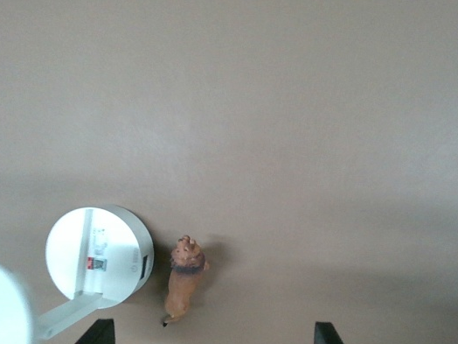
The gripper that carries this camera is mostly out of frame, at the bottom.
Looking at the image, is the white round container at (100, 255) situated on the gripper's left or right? Left for the white round container at (100, 255).
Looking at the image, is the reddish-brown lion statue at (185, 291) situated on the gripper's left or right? Left for the reddish-brown lion statue at (185, 291).
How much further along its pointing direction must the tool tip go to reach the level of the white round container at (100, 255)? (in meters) Approximately 0.224 meters.
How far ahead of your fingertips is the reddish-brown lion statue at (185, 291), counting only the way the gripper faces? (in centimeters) The reddish-brown lion statue at (185, 291) is 18.7 centimeters ahead.
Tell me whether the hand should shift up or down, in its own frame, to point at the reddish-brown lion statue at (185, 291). For pointing at the reddish-brown lion statue at (185, 291), the required vertical shift in the gripper's frame is down.
